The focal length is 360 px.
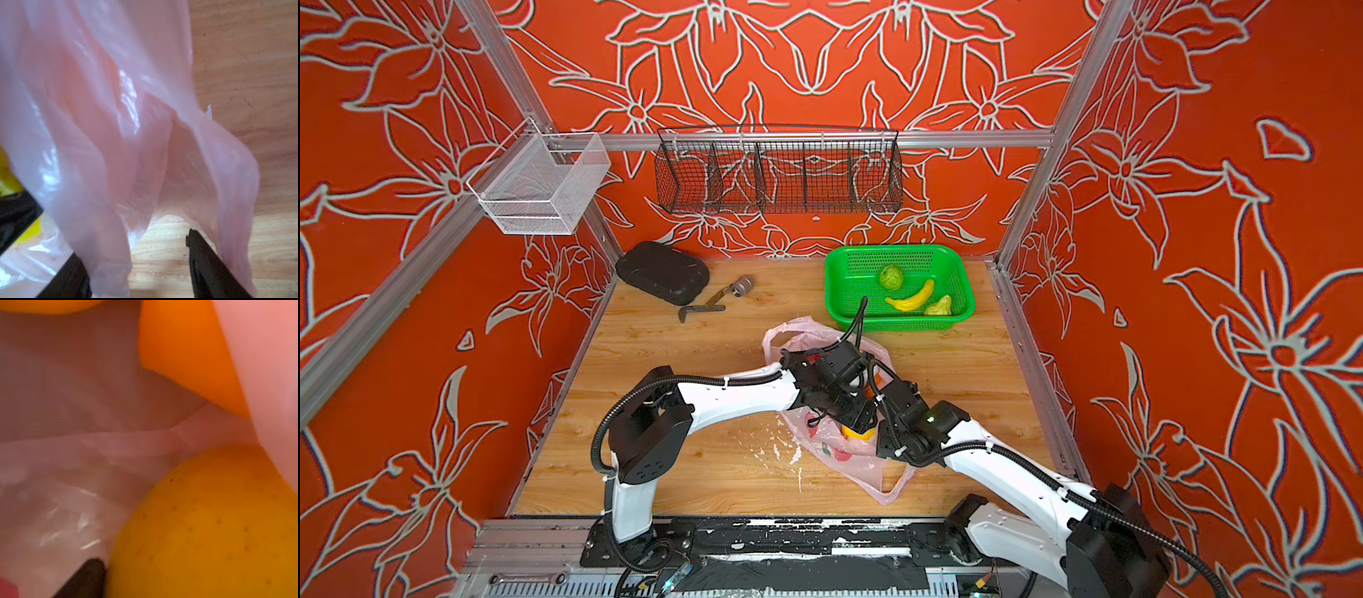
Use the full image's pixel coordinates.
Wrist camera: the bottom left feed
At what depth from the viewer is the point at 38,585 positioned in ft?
0.472

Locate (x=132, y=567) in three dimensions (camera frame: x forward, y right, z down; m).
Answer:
(0.092, -0.002, 0.024)

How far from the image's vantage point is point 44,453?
0.134 metres

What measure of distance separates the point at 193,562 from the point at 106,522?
6.3cm

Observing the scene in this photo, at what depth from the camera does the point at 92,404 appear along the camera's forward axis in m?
0.131

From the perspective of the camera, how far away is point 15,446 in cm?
13.2

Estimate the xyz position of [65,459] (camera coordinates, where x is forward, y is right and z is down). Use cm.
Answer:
(13.5, -2.6, 0.2)

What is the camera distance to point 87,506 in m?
0.140

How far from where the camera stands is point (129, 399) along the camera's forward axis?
131 millimetres

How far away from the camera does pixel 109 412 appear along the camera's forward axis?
132 millimetres

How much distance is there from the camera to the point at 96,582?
9.8 centimetres

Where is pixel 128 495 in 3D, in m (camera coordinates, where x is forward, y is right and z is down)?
(0.140, -0.006, 0.014)

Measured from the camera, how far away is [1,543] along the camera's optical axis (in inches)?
5.48
